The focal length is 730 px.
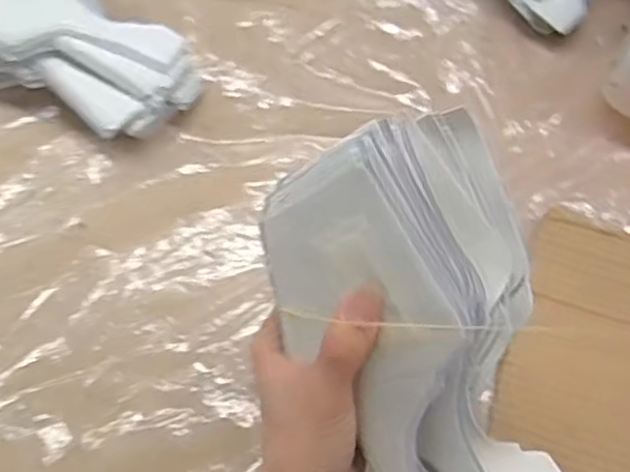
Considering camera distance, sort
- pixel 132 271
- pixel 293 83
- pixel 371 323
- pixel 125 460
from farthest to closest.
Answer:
pixel 293 83 → pixel 132 271 → pixel 125 460 → pixel 371 323

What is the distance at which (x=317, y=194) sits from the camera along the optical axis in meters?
0.29

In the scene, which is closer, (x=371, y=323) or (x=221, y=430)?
(x=371, y=323)

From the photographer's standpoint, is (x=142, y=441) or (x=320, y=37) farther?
(x=320, y=37)

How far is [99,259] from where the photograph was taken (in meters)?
0.48

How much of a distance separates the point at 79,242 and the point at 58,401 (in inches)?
4.10

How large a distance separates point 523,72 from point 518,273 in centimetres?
25.2

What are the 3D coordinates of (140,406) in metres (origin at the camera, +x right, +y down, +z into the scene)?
(-0.106, 0.104, 0.445)

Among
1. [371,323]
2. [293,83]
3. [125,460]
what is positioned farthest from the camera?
[293,83]

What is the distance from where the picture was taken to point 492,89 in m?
0.51

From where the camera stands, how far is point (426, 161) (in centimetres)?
30.3

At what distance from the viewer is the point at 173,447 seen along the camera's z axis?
0.43 m

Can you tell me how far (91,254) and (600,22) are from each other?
15.85 inches

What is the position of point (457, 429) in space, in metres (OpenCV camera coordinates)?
(0.063, 0.085, 0.316)

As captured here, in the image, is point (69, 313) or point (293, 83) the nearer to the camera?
point (69, 313)

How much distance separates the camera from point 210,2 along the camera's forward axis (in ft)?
1.83

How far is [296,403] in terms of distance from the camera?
12.47 inches

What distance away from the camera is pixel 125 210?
0.49 metres

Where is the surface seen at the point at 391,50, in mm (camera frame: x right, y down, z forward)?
(56, -136, 534)

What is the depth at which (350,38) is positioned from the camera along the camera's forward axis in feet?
1.76

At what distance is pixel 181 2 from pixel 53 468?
1.124 feet

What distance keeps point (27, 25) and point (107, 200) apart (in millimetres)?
126

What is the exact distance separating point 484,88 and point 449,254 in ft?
0.83
